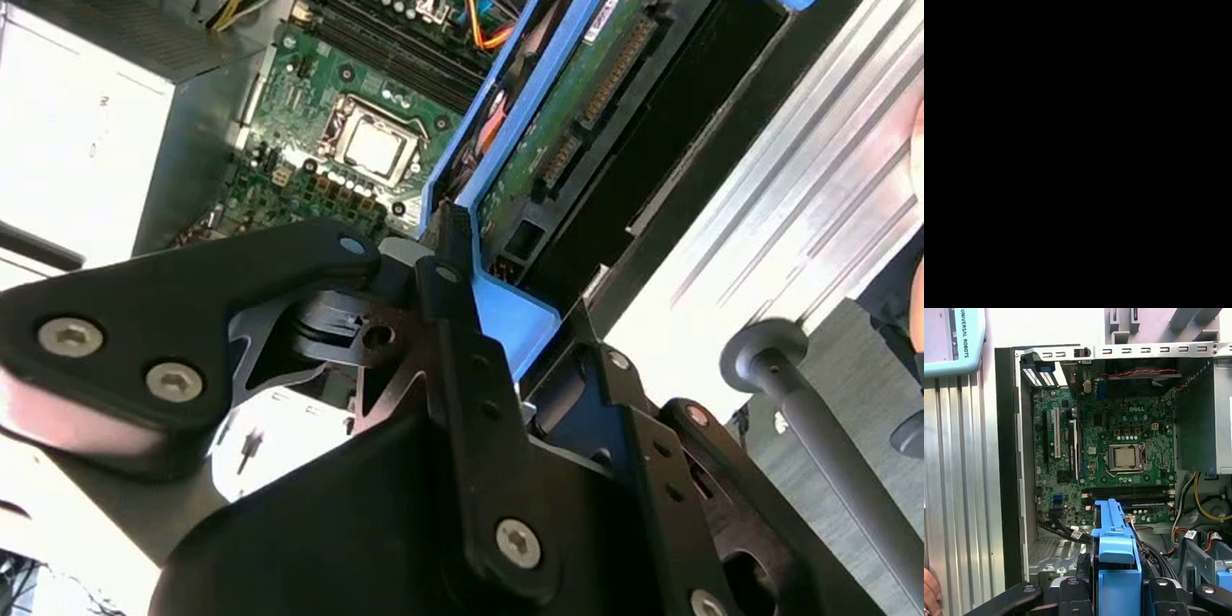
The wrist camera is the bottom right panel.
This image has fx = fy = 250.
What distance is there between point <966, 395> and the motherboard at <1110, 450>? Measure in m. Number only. 0.279
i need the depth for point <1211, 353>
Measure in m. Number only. 0.282
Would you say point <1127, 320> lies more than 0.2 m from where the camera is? Yes.
